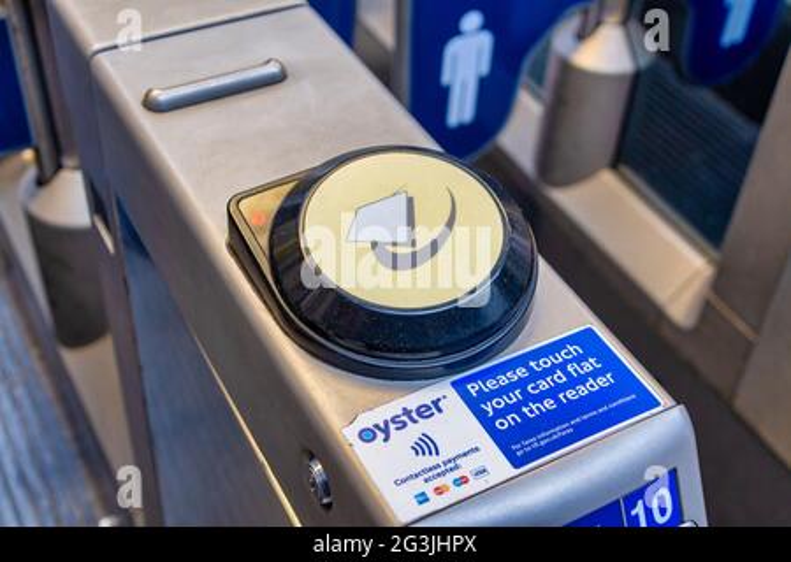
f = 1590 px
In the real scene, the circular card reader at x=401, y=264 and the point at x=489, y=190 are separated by 75 mm, point to point.
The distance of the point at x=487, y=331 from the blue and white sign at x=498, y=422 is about 47 mm.
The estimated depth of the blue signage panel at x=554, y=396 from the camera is 772 mm.
